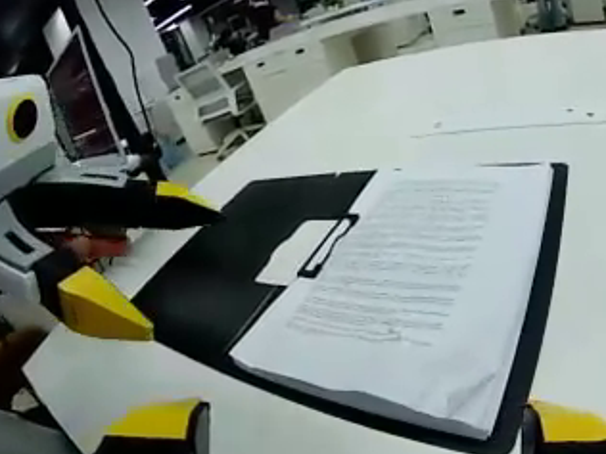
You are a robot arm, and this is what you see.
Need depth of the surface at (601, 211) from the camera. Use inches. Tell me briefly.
11.3 inches or so.
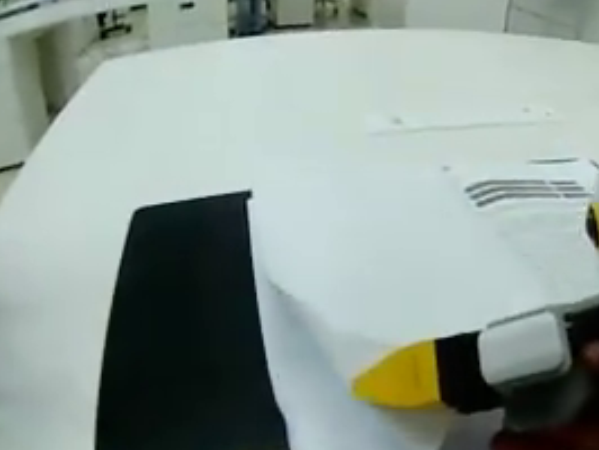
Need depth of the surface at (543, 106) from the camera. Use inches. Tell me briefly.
24.5 inches or so.
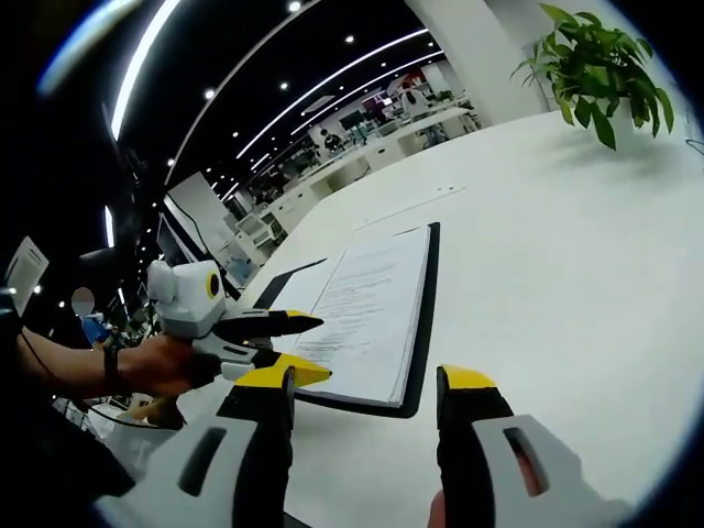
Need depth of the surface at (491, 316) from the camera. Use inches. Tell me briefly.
8.0 inches or so.
